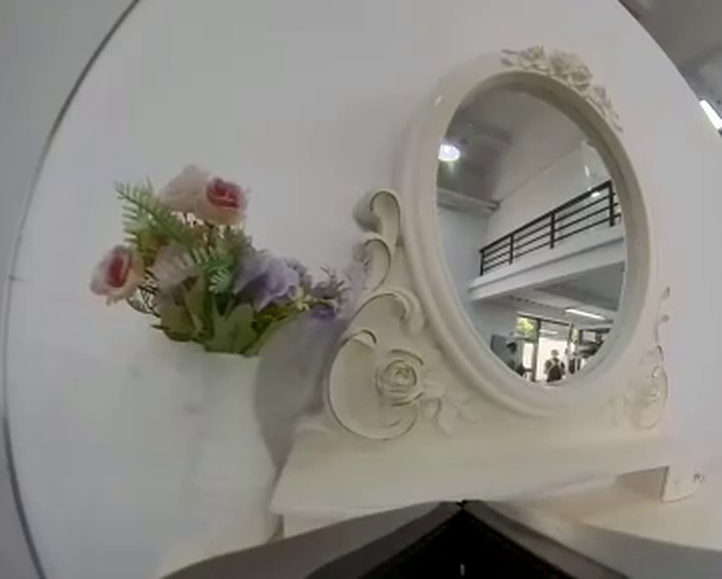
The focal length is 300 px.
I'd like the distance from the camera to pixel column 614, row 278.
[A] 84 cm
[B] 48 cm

B

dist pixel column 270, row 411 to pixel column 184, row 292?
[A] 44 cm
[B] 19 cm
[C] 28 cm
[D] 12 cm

B

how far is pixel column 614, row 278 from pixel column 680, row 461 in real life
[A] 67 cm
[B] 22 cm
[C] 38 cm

C

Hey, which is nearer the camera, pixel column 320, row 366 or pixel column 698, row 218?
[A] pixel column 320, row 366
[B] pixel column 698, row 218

A

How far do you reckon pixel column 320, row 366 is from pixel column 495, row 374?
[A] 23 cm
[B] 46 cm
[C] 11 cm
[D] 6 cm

A

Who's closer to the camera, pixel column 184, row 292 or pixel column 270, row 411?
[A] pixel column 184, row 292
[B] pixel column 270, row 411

A

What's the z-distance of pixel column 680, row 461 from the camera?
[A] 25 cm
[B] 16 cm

A

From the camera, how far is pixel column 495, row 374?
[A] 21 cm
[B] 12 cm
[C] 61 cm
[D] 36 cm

D

